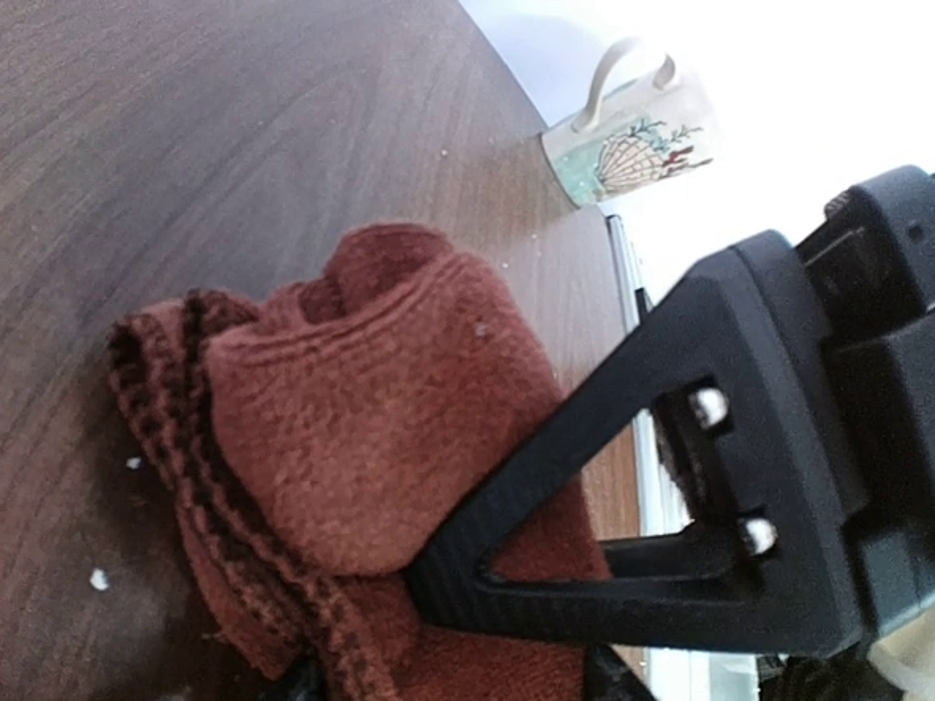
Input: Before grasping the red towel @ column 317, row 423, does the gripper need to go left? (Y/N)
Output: Y
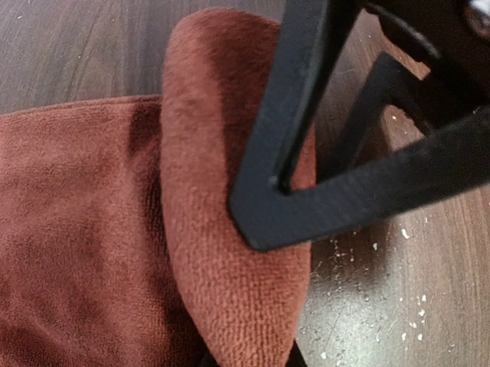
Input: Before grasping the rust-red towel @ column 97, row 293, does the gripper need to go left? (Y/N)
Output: Y
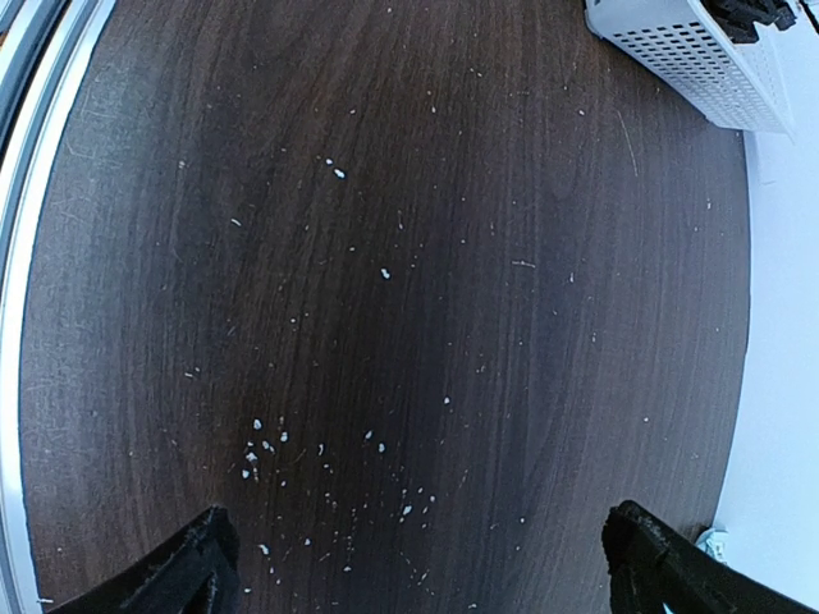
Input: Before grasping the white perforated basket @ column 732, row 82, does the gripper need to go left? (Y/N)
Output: N
